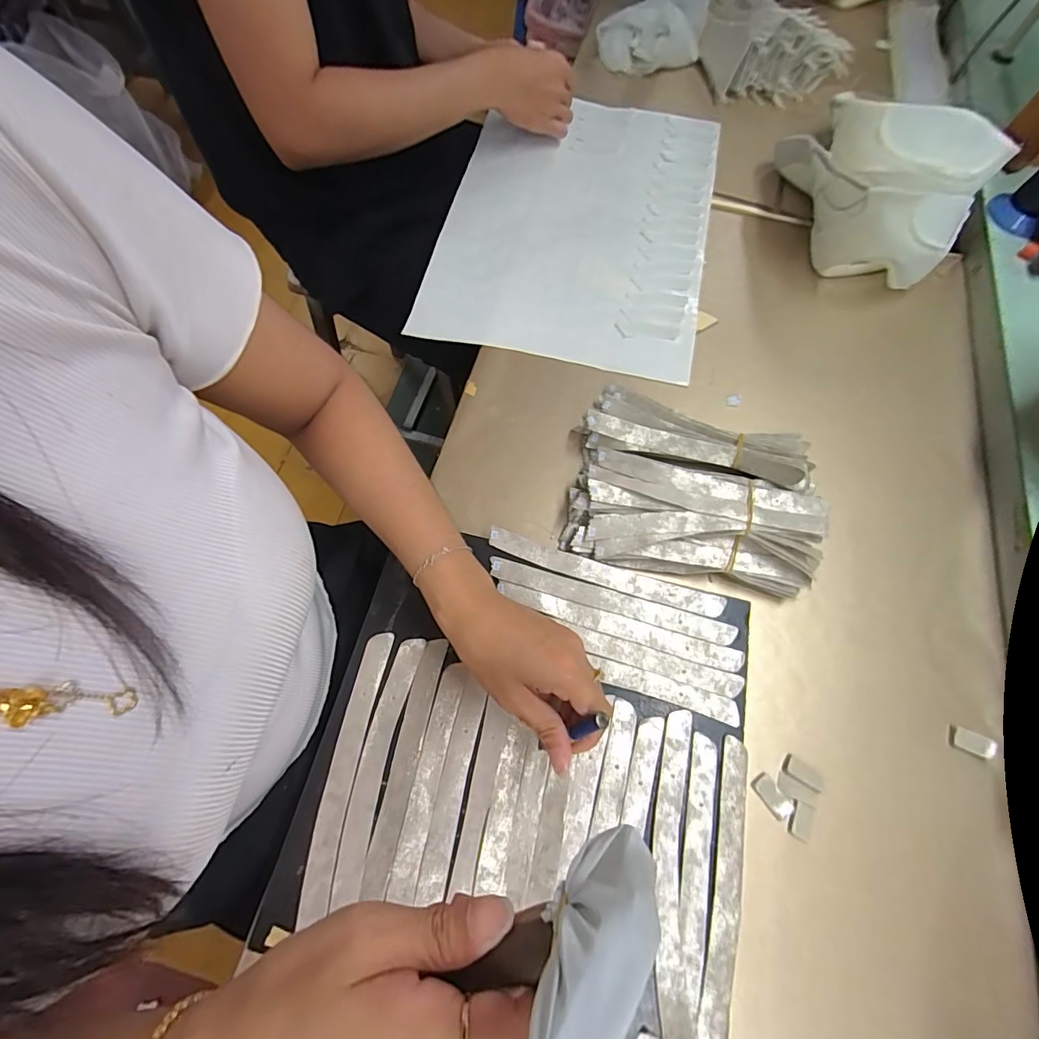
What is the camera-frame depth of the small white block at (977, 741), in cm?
38.9
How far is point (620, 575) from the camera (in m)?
0.404
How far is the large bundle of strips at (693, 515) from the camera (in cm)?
42.9
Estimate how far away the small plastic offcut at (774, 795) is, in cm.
36.7
